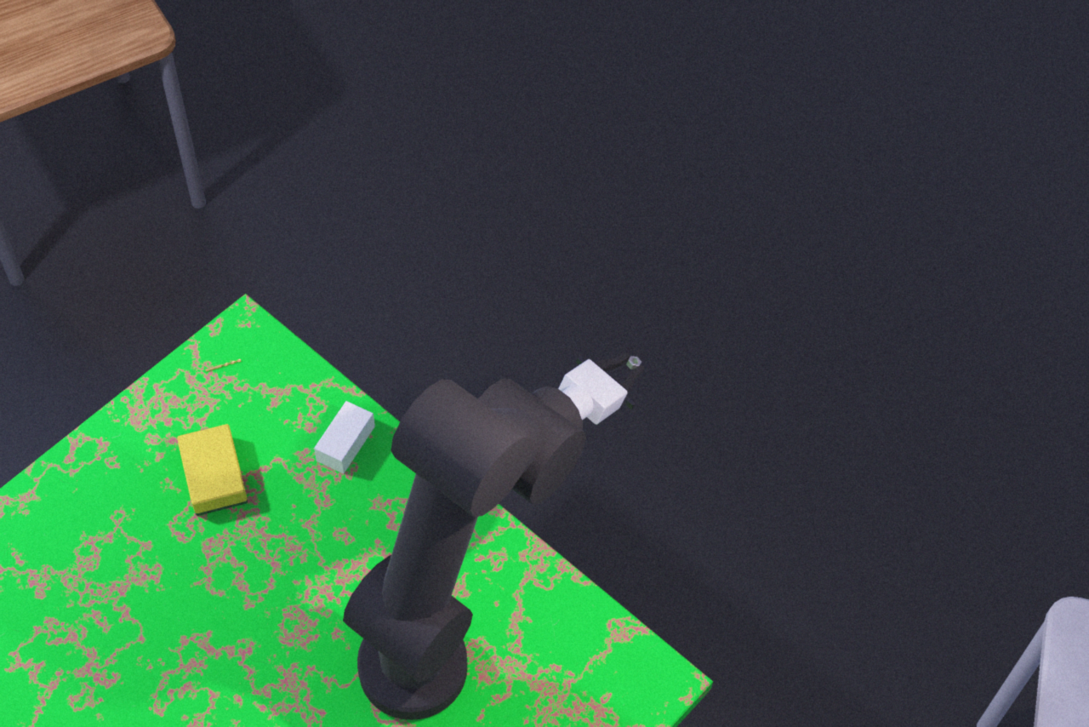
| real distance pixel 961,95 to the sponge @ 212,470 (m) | 2.0 |
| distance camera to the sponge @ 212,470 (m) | 2.3 |
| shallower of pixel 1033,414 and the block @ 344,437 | block @ 344,437 |
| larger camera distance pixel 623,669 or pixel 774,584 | pixel 774,584 |
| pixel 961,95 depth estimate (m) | 3.6 |
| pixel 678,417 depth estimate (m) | 3.1 |
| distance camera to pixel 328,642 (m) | 2.2 |
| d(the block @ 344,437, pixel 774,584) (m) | 1.0 |
